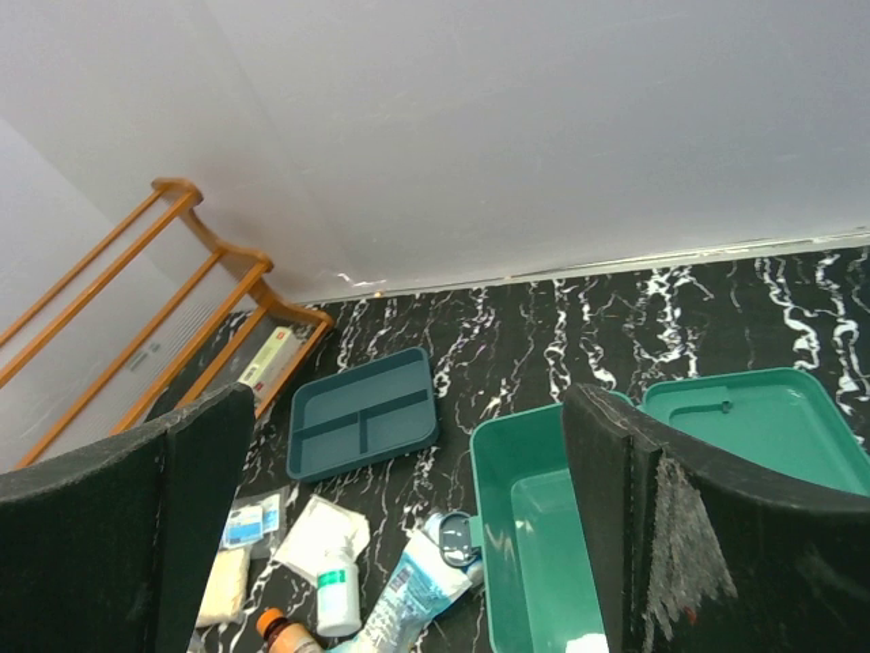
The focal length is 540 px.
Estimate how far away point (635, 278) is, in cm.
73.2
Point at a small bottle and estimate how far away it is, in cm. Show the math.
Pixel: (340, 574)
Edges: (318, 587), (358, 587)
Size in pixels = 358 - 318 = 40 px
Actual size: about 4.2 cm
Depth = focal length * actual size / size in pixels = 540 * 4.2 / 40 = 56.7 cm
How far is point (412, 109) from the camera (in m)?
0.673
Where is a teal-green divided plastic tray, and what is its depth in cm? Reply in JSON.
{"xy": [775, 418], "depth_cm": 48.4}
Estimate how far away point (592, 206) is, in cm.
72.1
